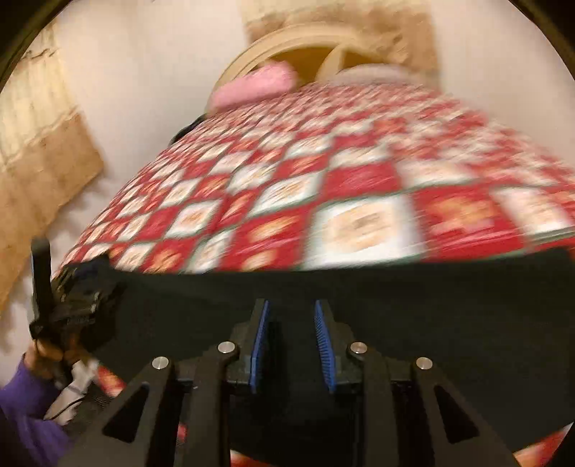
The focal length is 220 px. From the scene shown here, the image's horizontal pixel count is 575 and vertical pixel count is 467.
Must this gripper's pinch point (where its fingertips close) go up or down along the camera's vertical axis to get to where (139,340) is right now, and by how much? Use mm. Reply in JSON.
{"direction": "down", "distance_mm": 51}

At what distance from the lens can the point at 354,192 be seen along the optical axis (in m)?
0.222

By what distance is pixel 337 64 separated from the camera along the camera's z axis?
1198mm

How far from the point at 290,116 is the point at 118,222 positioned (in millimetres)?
622

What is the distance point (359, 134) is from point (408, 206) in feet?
0.996

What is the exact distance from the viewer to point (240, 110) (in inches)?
42.89

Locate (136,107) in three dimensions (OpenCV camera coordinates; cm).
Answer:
(-141.3, -128.4, 134.6)

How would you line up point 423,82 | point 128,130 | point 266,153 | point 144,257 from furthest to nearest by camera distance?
1. point 128,130
2. point 423,82
3. point 266,153
4. point 144,257

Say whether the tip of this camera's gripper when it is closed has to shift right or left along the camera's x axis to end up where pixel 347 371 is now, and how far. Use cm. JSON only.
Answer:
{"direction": "right", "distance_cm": 1.9}

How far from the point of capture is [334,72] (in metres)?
1.250

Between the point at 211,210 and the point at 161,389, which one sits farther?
the point at 211,210

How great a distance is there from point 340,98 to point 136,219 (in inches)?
33.99

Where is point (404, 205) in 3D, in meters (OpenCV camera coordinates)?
(0.103, -0.038, 0.178)

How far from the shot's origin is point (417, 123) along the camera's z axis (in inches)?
16.67

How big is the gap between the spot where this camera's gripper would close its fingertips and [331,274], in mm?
36

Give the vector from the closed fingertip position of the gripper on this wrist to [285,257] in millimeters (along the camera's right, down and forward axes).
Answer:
(-5, -28, 57)

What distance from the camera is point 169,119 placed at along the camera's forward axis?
5.575 feet

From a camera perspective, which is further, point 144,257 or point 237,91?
point 237,91

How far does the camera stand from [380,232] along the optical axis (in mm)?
162

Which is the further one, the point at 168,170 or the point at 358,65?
the point at 358,65

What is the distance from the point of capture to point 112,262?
31.6 centimetres

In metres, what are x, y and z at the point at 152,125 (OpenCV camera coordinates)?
(-1.331, -1.180, 1.599)

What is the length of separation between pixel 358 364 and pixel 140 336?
194mm

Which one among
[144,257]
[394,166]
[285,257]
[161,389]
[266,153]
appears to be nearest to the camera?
[161,389]

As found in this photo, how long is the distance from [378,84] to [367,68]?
20.7cm

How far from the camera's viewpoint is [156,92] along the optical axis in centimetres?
147.2

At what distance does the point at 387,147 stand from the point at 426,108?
0.466 metres
